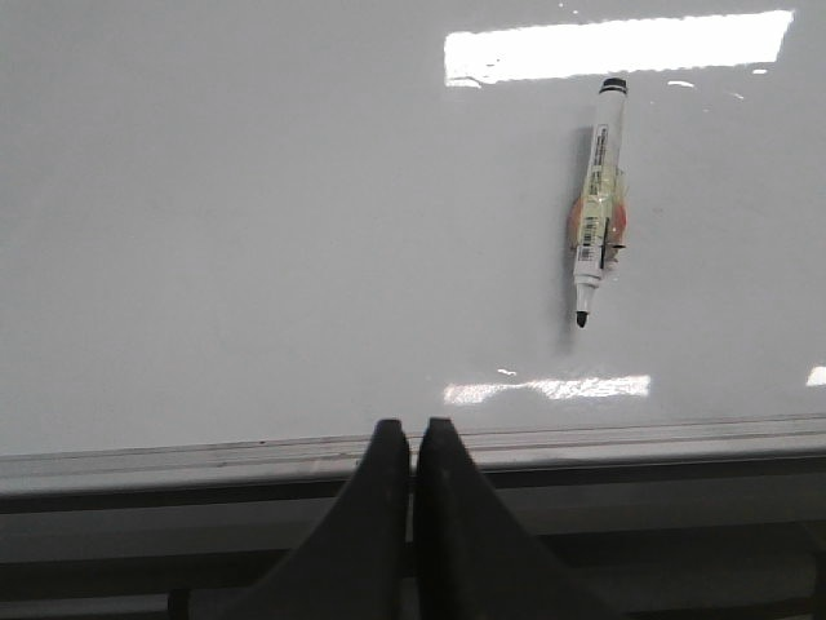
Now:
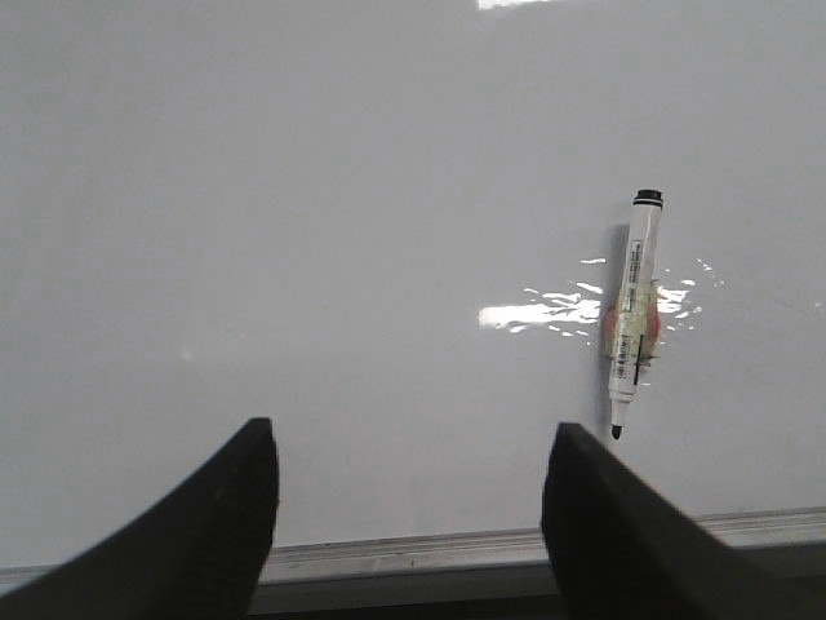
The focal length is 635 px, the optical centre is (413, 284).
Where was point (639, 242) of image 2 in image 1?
[605, 126]
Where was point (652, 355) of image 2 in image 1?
[619, 245]
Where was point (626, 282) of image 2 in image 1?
[592, 166]
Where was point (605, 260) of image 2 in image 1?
[569, 160]
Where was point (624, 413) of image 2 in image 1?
[590, 299]
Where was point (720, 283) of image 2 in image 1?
[685, 188]
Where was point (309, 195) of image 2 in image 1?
[269, 88]
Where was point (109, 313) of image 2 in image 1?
[42, 191]
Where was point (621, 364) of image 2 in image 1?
[586, 247]
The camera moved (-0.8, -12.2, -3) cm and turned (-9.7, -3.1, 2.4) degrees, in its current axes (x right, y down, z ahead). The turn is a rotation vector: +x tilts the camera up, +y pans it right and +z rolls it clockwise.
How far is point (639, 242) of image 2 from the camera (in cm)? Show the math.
In image 1: (605, 126)
Lens distortion: small
Corrected for the turn = (605, 126) rotated by (9.7, 3.1, -2.4) degrees = (647, -8)
Shift in y = -8 - 242 = -250 px
Pixels from centre = -8 - 284 = -292 px
Depth = (focal length × move down - pixels from centre × move ahead) / shift = (635 × (-12.2) - (-292) × (-3)) / (-250) = (-7747 - 876) / (-250) = -8623 / (-250) = 34.5 cm
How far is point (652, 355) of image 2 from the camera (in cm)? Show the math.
In image 1: (619, 245)
Lens distortion: small
Corrected for the turn = (619, 245) rotated by (9.7, 3.1, -2.4) degrees = (660, 123)
Shift in y = 123 - 355 = -232 px
Pixels from centre = 123 - 284 = -161 px
Depth = (focal length × move down - pixels from centre × move ahead) / shift = (635 × (-12.2) - (-161) × (-3)) / (-232) = (-7747 - 483) / (-232) = -8230 / (-232) = 35.5 cm
